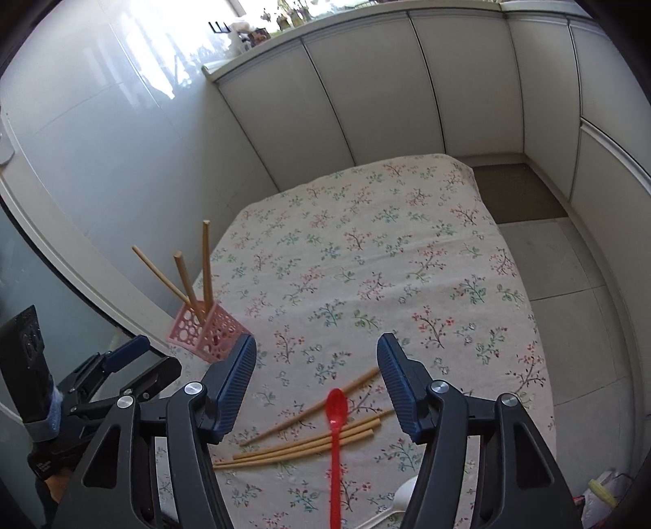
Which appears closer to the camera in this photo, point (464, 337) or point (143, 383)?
point (143, 383)

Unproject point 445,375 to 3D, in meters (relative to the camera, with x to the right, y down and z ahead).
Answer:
(0.145, 0.114, 0.240)

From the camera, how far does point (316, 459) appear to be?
0.762 feet

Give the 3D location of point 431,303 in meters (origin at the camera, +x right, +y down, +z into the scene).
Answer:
(0.148, 0.037, 0.301)

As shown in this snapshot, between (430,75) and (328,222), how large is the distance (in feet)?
2.438

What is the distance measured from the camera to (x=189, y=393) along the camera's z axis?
67mm

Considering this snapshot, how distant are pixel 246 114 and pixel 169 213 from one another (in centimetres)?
58.5

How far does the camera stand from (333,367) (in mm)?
304

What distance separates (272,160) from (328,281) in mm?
872

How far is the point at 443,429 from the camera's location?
0.051 metres

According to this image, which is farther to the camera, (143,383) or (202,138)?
(202,138)

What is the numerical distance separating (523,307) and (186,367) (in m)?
0.541

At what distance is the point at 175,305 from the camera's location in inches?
23.63

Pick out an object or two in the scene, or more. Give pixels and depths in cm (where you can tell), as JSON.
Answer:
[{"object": "red spoon", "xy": [337, 431], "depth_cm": 24.2}, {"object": "table", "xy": [366, 243], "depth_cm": 42.0}, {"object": "white spoon", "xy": [402, 500]}]

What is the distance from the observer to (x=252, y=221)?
626 millimetres

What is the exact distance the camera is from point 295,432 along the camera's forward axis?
10.38 inches

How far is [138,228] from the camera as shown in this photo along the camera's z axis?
50.7cm

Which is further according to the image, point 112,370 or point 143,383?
point 112,370
